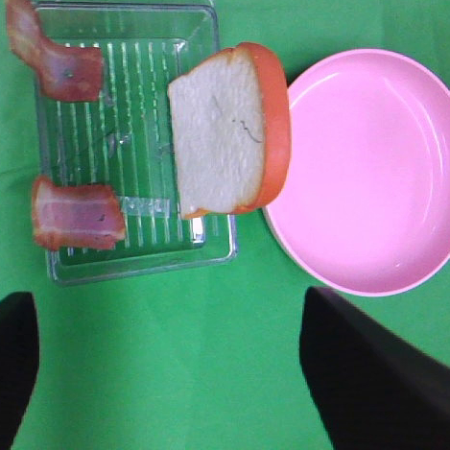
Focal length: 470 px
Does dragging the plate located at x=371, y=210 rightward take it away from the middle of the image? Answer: Yes.
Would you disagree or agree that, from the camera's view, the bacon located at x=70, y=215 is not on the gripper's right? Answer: Agree.
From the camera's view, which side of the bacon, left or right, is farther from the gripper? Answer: Left.
